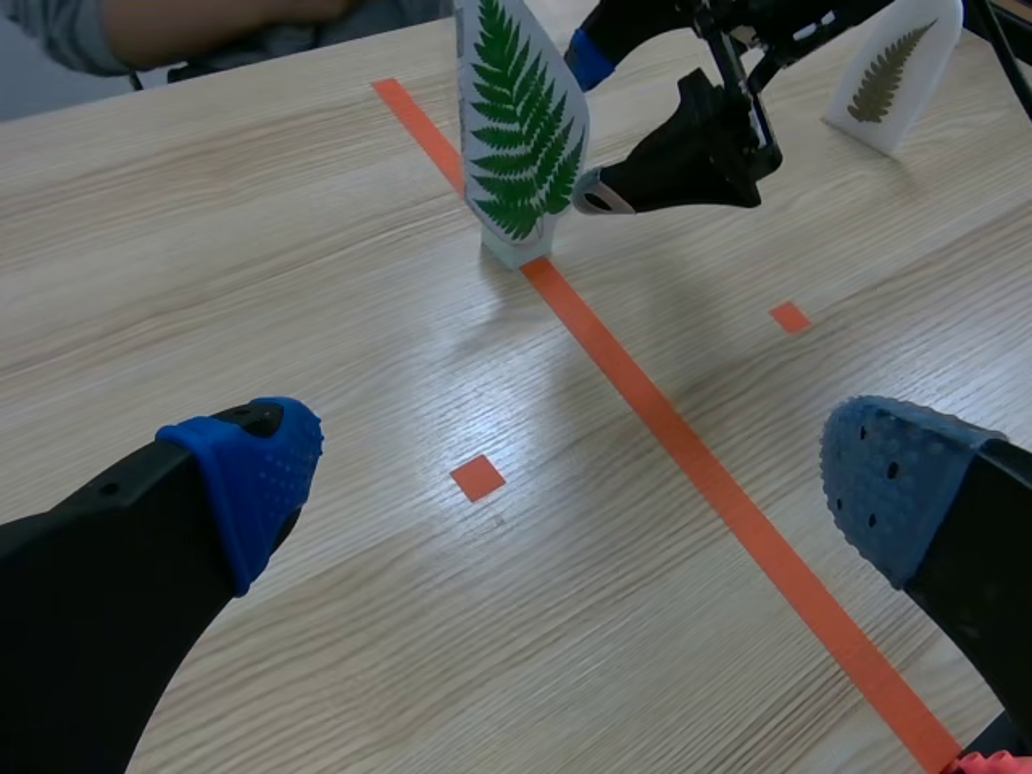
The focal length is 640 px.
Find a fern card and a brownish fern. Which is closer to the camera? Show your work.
Fern card: pixel (520, 121), depth ≈ 28.2 cm
Brownish fern: pixel (886, 73), depth ≈ 41.3 cm
Depths: 28.2 < 41.3
Answer: fern card
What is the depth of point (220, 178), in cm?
39.1
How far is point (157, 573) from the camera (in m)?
0.08
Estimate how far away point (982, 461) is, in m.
0.07
